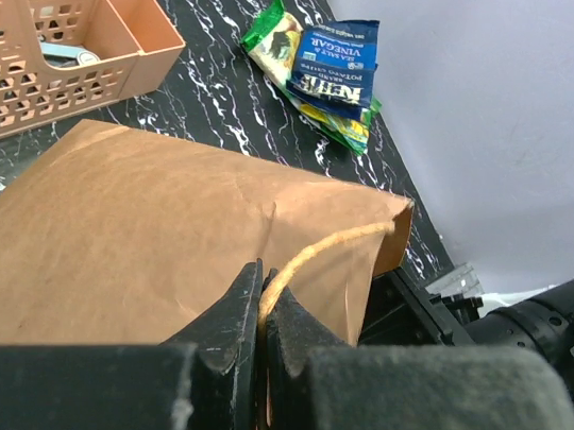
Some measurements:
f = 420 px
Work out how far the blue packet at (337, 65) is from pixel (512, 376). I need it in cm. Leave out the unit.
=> 75.1
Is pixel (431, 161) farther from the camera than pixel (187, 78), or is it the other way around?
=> pixel (431, 161)
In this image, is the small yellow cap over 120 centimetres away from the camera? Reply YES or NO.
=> not in frame
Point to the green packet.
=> (275, 36)
